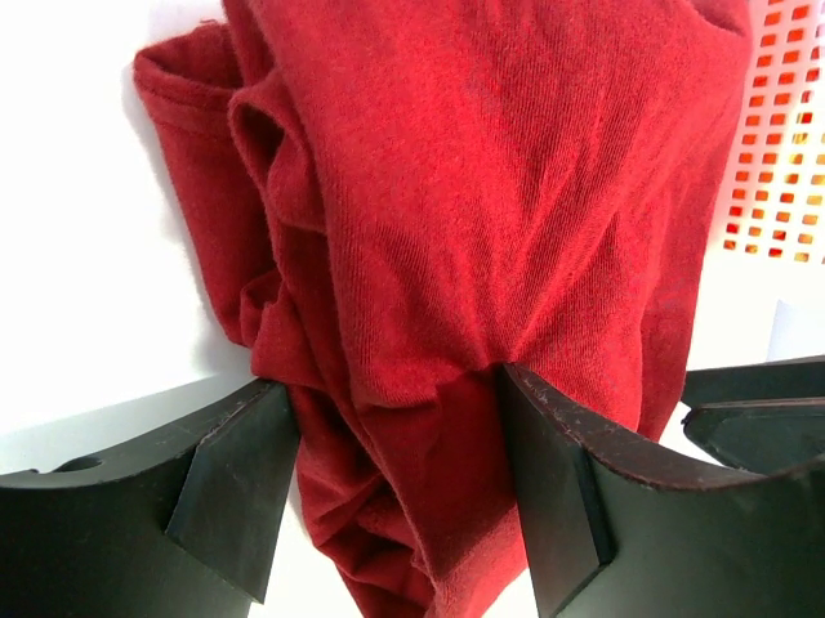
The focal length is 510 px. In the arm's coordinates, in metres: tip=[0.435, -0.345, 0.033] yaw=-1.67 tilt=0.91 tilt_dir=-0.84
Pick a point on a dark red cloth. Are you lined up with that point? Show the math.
Dark red cloth: at (433, 192)
Going straight down, the gripper lands at: (396, 370)
Offset right in the picture ≈ -0.011 m, ignoring height (the point only appears right of the landing spot because of the viewpoint)
Offset up in the picture ≈ 0.052 m
Picture right, in the arm's axes = (cos(yaw), sin(yaw)) = (cos(-1.67), sin(-1.67)) = (-0.099, -0.995)
Picture up, in the arm's axes = (-sin(yaw), cos(yaw)) = (0.995, -0.099)
Move = offset right * picture right + offset up * picture up = -0.011 * (-0.099, -0.995) + 0.052 * (0.995, -0.099) = (0.053, 0.006) m
New position = tip + move = (0.435, -0.345) + (0.053, 0.006) = (0.488, -0.339) m
Distance to move = sqrt(0.053^2 + 0.006^2) = 0.053 m
Lined up (within 0.02 m)? 0.053 >= 0.02, so no
